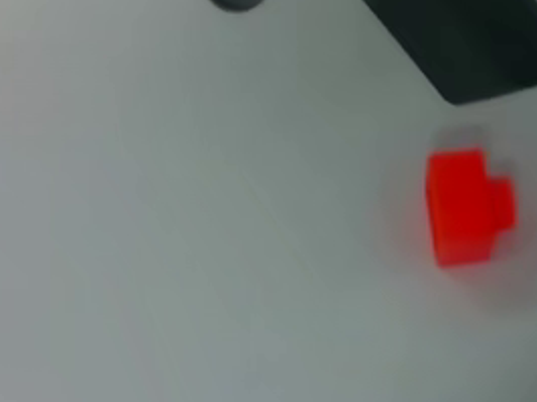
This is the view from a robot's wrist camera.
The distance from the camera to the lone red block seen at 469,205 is 0.20 m.
